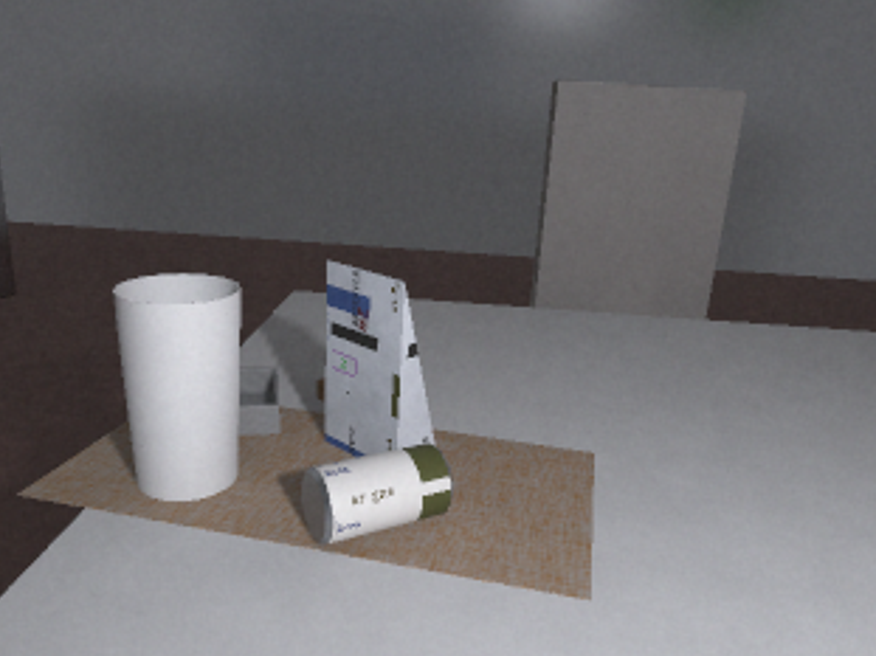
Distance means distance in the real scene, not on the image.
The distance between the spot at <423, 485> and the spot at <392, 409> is 11.0 centimetres.
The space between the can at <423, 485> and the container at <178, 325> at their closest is 9.4 centimetres.
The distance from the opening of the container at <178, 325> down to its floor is 18.3 centimetres.
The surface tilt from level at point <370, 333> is 90°.
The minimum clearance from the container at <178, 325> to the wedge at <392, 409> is 9.8 centimetres.
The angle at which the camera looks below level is 18°.
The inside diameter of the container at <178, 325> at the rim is 10.6 centimetres.
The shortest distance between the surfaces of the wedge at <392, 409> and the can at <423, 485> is 3.5 centimetres.
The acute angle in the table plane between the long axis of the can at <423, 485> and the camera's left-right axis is 30°.
